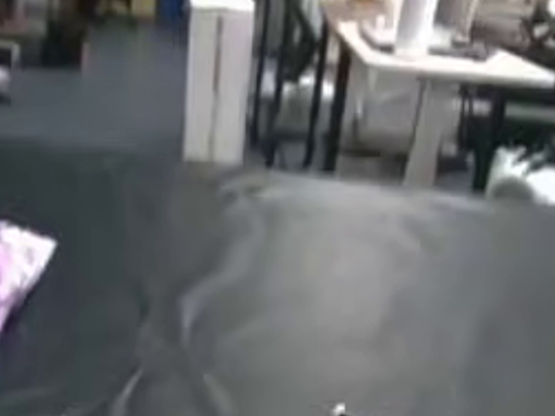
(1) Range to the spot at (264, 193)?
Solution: Around 67.6 cm
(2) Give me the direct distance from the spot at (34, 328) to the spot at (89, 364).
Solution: Around 5.0 cm
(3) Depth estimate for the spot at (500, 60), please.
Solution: Around 156.0 cm
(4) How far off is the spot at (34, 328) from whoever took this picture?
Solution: Around 41.1 cm
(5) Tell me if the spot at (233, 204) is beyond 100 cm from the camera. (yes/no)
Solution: No
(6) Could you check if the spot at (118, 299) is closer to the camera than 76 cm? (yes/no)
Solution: Yes
